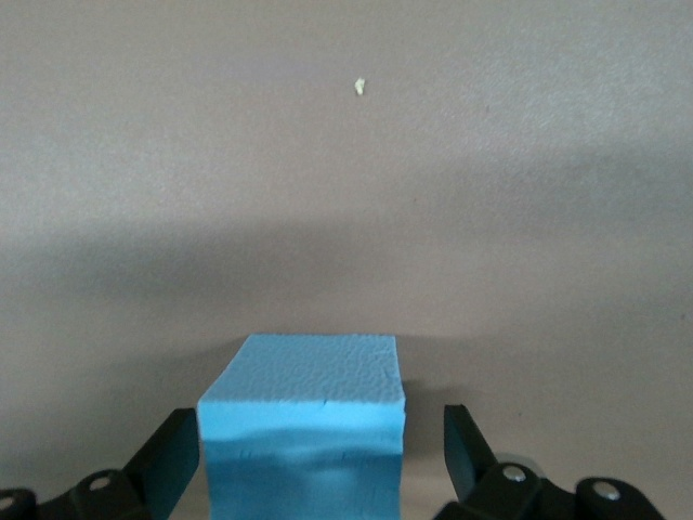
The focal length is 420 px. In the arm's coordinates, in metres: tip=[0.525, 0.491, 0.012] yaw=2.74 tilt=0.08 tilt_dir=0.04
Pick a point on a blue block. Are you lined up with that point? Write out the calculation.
Blue block: pixel (301, 417)
Spot straight below the gripper: (321, 414)
Gap right in the image ≈ 0.001 m
Gap up in the image ≈ 0.023 m
Image right, in the arm's axes = (cos(yaw), sin(yaw)) = (cos(2.74), sin(2.74)) = (-0.920, 0.391)
Image up, in the arm's axes = (-sin(yaw), cos(yaw)) = (-0.391, -0.920)
Move = gap right × image right + gap up × image up = 0.001 × (-0.920, 0.391) + 0.023 × (-0.391, -0.920) = (-0.010, -0.021) m
Goal = tip + move = (0.525, 0.491) + (-0.010, -0.021) = (0.515, 0.470) m
Distance to move = √((-0.010)² + (-0.021)²) = 0.023 m
Lined up (within 0.02 m)? 0.023 ≥ 0.02, so no
